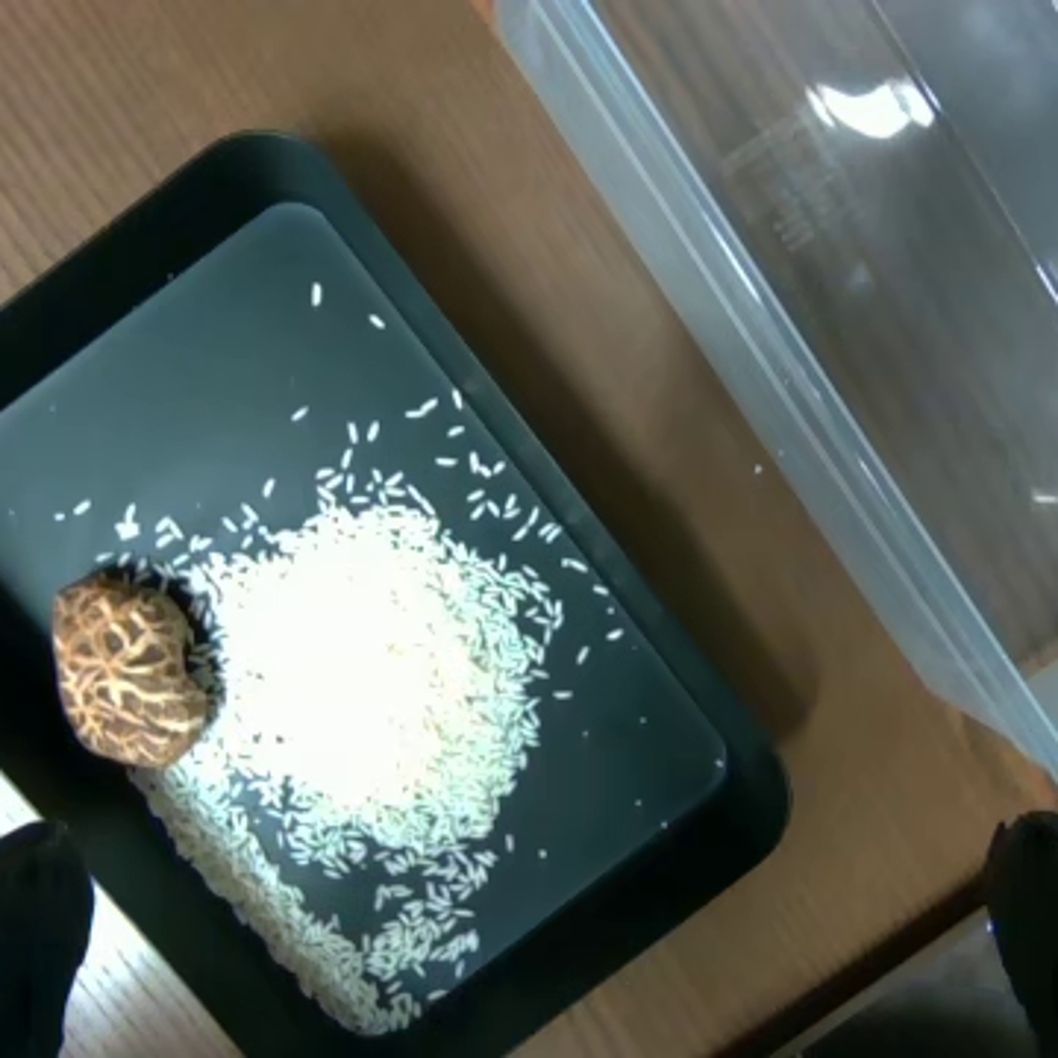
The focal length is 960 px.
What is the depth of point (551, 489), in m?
0.32
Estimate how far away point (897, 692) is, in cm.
34.0
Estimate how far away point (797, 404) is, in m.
0.25
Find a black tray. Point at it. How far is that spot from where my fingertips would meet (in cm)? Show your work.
Where the fingertips would meet: pixel (532, 868), depth ≈ 9.5 cm
Black tray: pixel (113, 398), depth ≈ 31.3 cm
Ahead = object depth − fingertip depth = 31.3 − 9.5 = 21.8 cm
Right of the fingertips ≈ -14.0 cm
Down from the fingertips ≈ -7.7 cm
Distance = √(ahead² + right² + down²) = √(21.8² + (-14.0)² + (-7.7)²) = 27.0 cm
